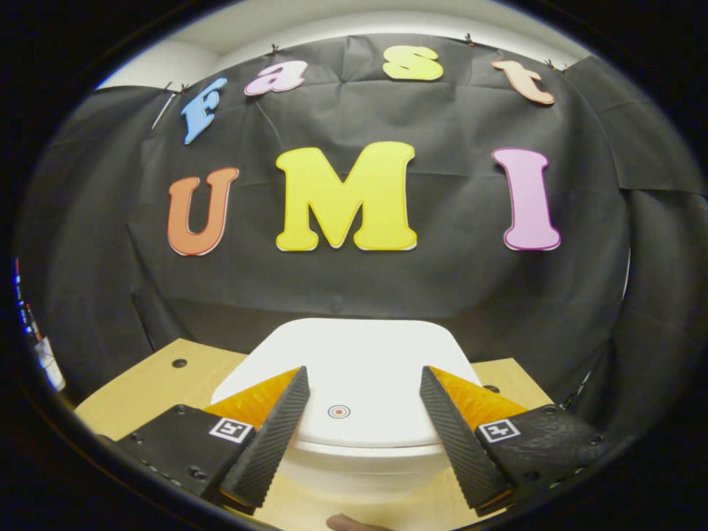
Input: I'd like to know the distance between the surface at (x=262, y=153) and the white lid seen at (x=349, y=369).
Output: ~644 millimetres
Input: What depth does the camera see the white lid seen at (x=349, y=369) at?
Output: ~183 millimetres
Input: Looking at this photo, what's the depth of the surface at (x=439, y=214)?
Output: ~502 millimetres
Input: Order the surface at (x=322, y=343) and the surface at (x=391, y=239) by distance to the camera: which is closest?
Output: the surface at (x=322, y=343)
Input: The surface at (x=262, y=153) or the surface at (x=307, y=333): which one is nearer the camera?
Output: the surface at (x=307, y=333)
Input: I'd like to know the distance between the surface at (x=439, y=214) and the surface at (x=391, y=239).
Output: ~129 millimetres
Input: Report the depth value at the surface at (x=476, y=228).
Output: ~481 millimetres
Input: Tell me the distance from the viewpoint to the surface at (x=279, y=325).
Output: ~599 millimetres
